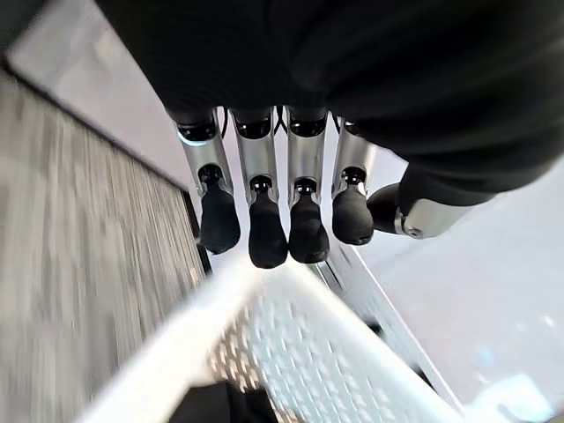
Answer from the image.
Q: Need to know if the spot at pixel (530, 256) is further from the camera than the spot at pixel (471, 127).
(A) Yes
(B) No
A: (A) Yes
Q: Need to know if the spot at pixel (196, 77) is further from the camera than the spot at pixel (223, 214).
(A) No
(B) Yes
A: (A) No
Q: Need to know if the spot at pixel (130, 157) is further from the camera than the spot at pixel (492, 274).
(A) Yes
(B) No
A: (A) Yes
Q: distance camera the spot at pixel (389, 135)
(A) 6.5 cm
(B) 4.1 cm
A: (A) 6.5 cm
